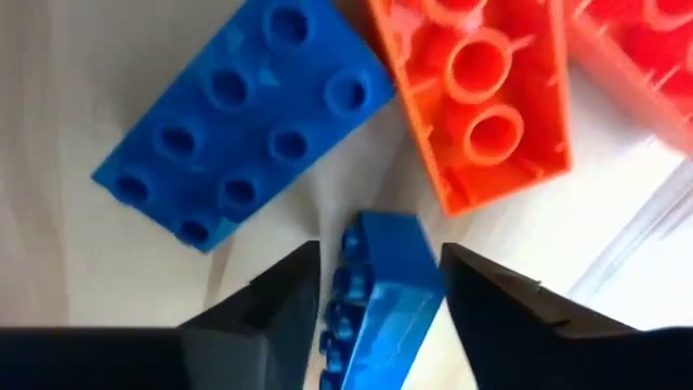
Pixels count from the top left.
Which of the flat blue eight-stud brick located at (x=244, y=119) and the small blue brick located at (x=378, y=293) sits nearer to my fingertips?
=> The small blue brick
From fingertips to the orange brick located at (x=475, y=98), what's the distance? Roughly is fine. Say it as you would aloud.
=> Six centimetres
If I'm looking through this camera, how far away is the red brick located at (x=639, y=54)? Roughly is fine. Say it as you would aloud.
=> Seven centimetres
